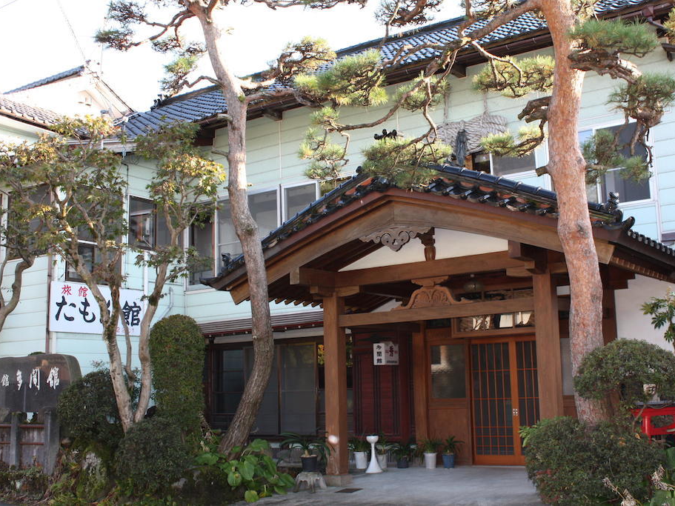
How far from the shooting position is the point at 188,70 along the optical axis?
11.1 metres

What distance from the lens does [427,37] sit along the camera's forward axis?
54.9ft

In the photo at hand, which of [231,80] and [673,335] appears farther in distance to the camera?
[231,80]

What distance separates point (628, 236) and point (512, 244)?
1.24 m

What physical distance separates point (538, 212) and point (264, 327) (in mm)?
4263

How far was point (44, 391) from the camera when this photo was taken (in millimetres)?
10819

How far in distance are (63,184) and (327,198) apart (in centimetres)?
366

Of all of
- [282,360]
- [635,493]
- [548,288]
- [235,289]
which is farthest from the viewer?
[282,360]

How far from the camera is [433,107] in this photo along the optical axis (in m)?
12.3

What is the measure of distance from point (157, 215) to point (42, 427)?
622 centimetres

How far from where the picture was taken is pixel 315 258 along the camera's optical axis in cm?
987

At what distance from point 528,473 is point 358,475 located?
477 cm

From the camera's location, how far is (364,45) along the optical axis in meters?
18.4

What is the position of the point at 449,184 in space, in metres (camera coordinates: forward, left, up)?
(8.91, -1.34, 0.82)

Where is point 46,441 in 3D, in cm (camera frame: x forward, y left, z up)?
(1047, 407, -264)

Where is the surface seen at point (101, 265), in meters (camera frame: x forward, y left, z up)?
(9.99, 3.16, -0.17)

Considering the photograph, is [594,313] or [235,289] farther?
[235,289]

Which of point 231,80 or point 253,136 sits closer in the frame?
point 231,80

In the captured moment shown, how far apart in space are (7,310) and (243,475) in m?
5.79

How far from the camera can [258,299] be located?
33.6 ft

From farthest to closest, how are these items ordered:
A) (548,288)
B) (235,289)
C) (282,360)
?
(282,360) > (235,289) > (548,288)

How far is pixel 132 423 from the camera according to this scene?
9619 millimetres

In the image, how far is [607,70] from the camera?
7.24 meters
